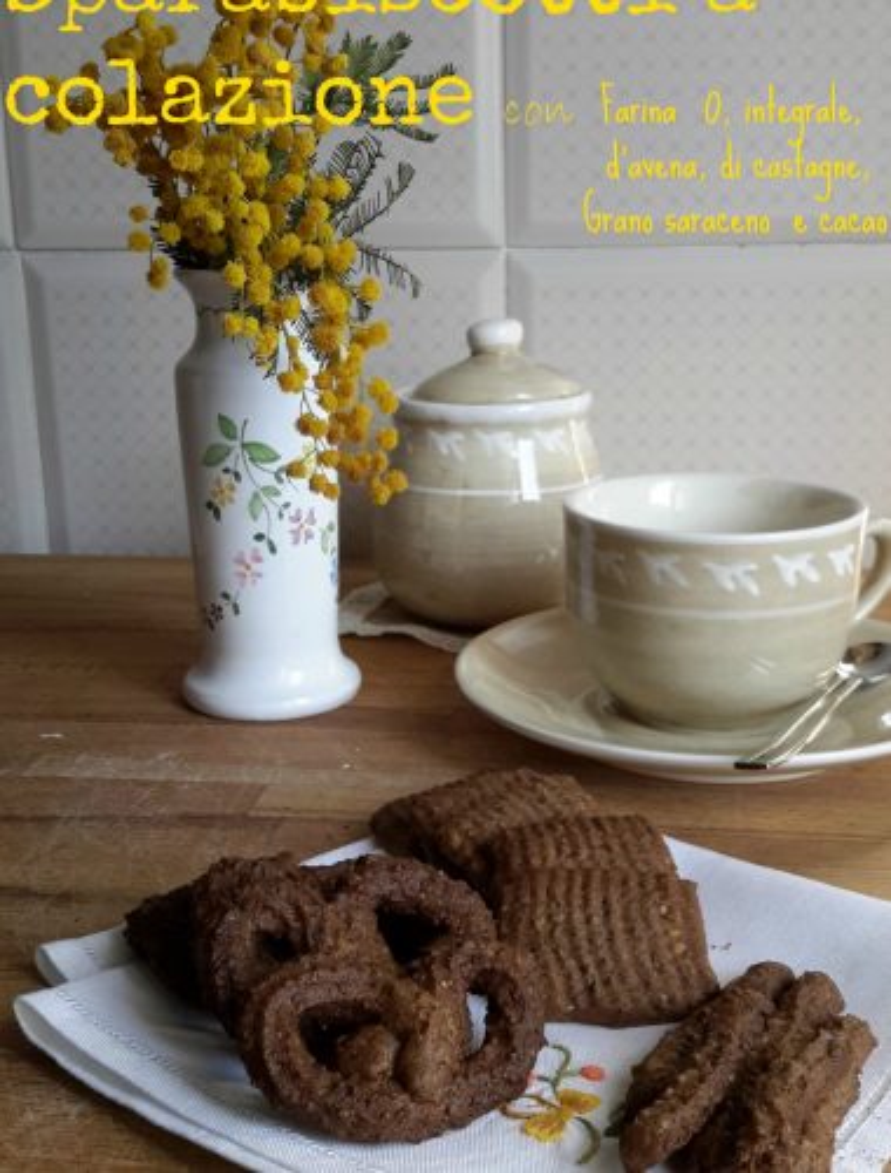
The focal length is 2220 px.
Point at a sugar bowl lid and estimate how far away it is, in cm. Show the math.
Position in the image: (495, 371)
Edges: (416, 388), (575, 383)
Size in the image = sqrt((575 - 416)**2 + (388 - 383)**2) = 159 px
Real size ~ 5.8 cm
Depth = focal length * real size / size in the image = 2220 * 5.8 / 159 = 81.0 cm
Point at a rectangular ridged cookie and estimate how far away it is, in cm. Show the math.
Position in the image: (474, 815)
Edges: (378, 838), (585, 789)
Size in the image = sqrt((585 - 378)**2 + (838 - 789)**2) = 213 px
Real size ~ 5.9 cm
Depth = focal length * real size / size in the image = 2220 * 5.9 / 213 = 61.5 cm
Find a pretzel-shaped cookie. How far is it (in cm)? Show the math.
Position in the image: (392, 1042)
Edges: (242, 1056), (540, 1028)
Size in the image = sqrt((540 - 242)**2 + (1056 - 1028)**2) = 299 px
Real size ~ 6.9 cm
Depth = focal length * real size / size in the image = 2220 * 6.9 / 299 = 51.2 cm
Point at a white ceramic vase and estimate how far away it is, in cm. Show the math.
Position in the image: (256, 536)
Edges: (209, 273), (284, 719)
Size in the image = sqrt((284 - 209)**2 + (719 - 273)**2) = 452 px
Real size ~ 14.7 cm
Depth = focal length * real size / size in the image = 2220 * 14.7 / 452 = 72.2 cm
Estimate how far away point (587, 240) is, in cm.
87.9
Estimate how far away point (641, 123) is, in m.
0.863
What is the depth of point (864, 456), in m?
0.892
